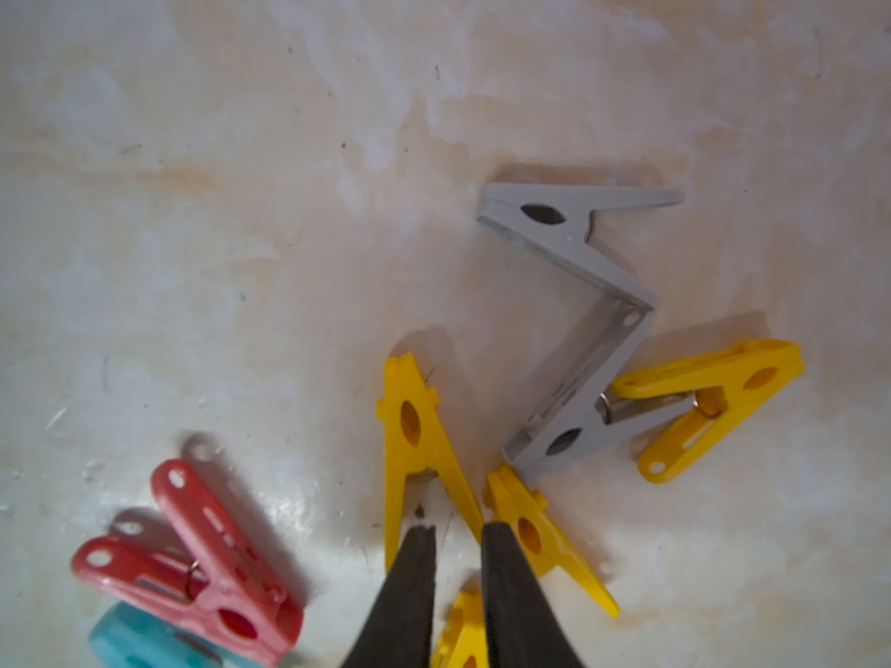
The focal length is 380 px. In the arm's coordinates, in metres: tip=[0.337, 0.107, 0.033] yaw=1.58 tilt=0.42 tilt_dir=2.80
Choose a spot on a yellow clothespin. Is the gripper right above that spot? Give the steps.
Yellow clothespin: at (460, 635)
Going straight down, the gripper lands at: (461, 528)
Error right in the picture ~ 0.000 m
Error up in the picture ~ -0.029 m
Picture right, in the arm's axes = (cos(yaw), sin(yaw)) = (cos(1.58), sin(1.58)) = (-0.009, 1.000)
Picture up, in the arm's axes = (-sin(yaw), cos(yaw)) = (-1.000, -0.009)
Move = error right * picture right + error up * picture up = 0.000 * (-0.009, 1.000) + (-0.029) * (-1.000, -0.009) = (0.029, 0.000) m
New position = tip + move = (0.337, 0.107) + (0.029, 0.000) = (0.366, 0.107) m
Length of the move = sqrt(0.029**2 + 0.000**2) = 0.029 m
Lined up (within 0.02 m)? 0.029 >= 0.02, so no
